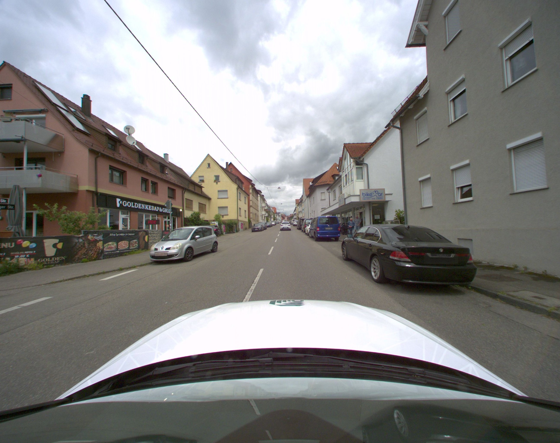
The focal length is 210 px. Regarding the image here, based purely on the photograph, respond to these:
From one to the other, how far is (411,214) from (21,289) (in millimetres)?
14975

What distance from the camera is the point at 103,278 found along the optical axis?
270 inches

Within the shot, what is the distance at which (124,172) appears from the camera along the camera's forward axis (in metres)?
17.5

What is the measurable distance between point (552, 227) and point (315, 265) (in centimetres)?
588

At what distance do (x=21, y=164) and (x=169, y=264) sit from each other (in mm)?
15404

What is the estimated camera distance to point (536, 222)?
5.36 m

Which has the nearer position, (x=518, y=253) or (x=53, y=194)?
(x=518, y=253)

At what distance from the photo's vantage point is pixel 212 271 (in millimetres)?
6568

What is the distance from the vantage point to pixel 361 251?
6.45m

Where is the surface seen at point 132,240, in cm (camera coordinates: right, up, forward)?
(-847, -111, 1169)

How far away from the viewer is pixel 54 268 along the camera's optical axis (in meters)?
8.29

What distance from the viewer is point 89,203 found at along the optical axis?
562 inches

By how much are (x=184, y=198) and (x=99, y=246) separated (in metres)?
18.9

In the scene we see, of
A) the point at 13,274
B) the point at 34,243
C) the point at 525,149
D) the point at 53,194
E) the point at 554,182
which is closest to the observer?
the point at 554,182

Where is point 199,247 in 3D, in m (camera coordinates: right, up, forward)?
(-4.18, -1.35, 10.38)

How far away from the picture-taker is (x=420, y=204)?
392 inches

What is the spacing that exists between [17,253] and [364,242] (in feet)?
41.5

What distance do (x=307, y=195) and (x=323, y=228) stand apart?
44599 millimetres

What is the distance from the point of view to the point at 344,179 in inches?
784

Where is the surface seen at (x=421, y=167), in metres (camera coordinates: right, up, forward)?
(6.40, 2.42, 9.77)

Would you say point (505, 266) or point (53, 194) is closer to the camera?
point (505, 266)

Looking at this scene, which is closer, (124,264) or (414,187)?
(124,264)

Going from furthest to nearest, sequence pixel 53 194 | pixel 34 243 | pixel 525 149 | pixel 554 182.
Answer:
pixel 53 194, pixel 34 243, pixel 525 149, pixel 554 182
